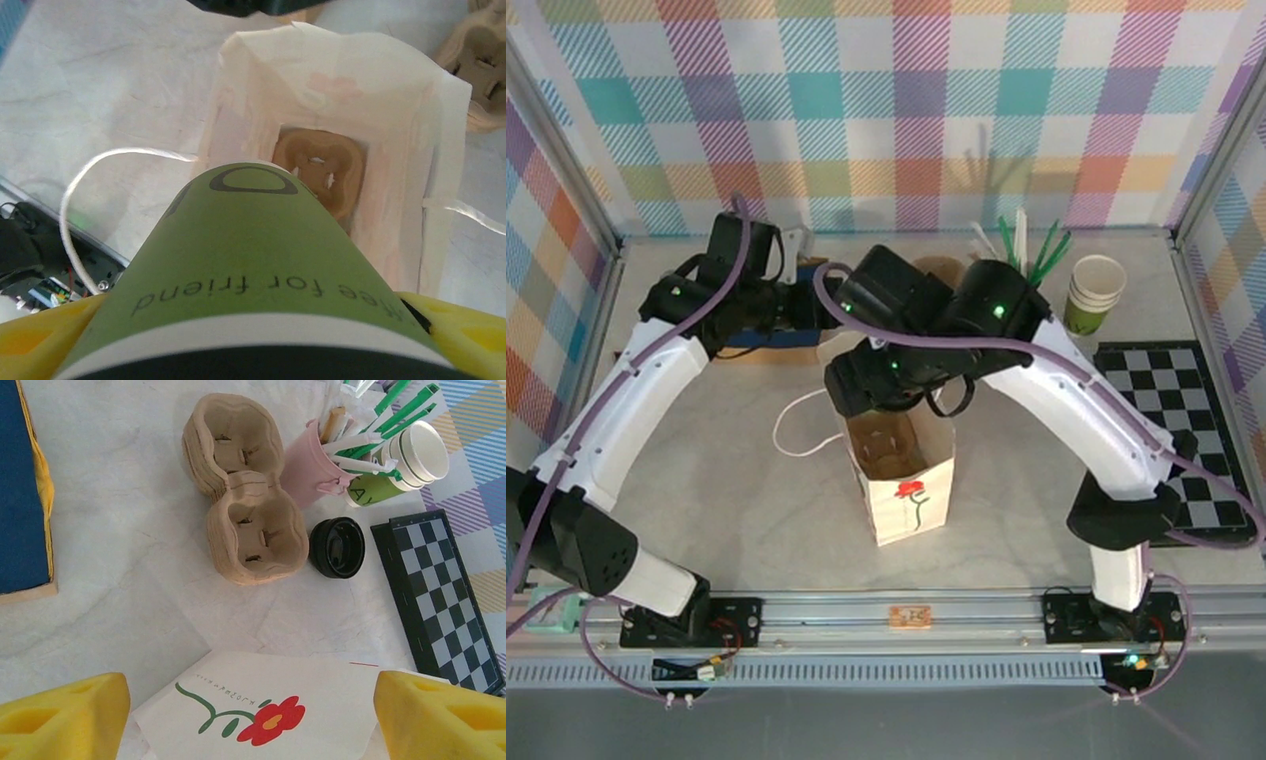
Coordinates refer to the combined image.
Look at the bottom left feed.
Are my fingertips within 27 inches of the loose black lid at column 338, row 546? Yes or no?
yes

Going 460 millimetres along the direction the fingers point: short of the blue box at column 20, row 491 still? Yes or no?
no

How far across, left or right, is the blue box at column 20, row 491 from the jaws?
left 20.7 centimetres

